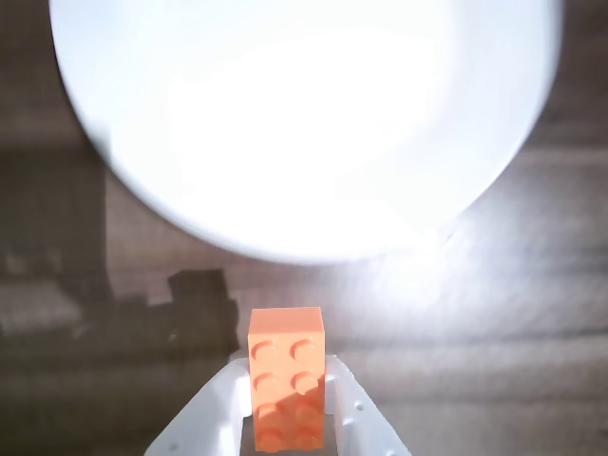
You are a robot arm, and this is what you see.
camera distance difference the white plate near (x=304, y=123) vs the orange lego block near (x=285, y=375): 1.9 in
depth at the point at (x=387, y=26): 5.1 in
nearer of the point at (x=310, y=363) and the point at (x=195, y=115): The point at (x=310, y=363)
